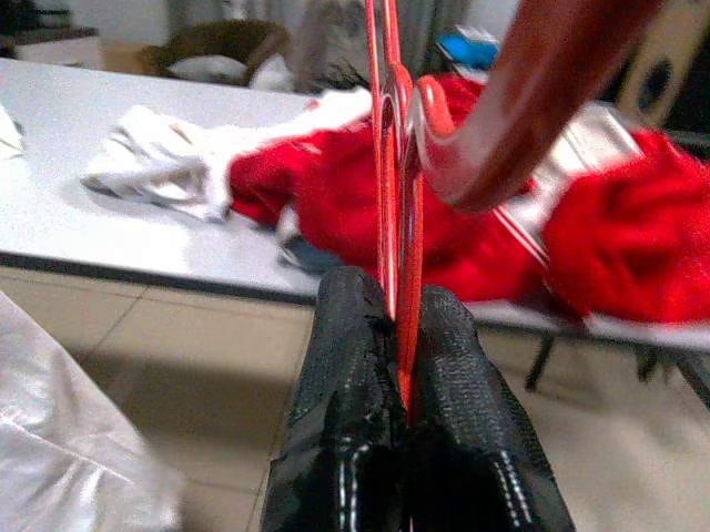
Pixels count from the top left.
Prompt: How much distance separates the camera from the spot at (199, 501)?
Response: 84.7 centimetres, roughly.

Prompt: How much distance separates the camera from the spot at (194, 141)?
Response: 41.4 centimetres, roughly.

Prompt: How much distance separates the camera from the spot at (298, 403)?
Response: 6.1 centimetres, roughly.

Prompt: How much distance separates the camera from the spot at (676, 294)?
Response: 32.6 centimetres, roughly.

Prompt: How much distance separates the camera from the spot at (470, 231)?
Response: 32.4 centimetres, roughly.

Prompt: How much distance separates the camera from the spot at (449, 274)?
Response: 32.6 centimetres, roughly.

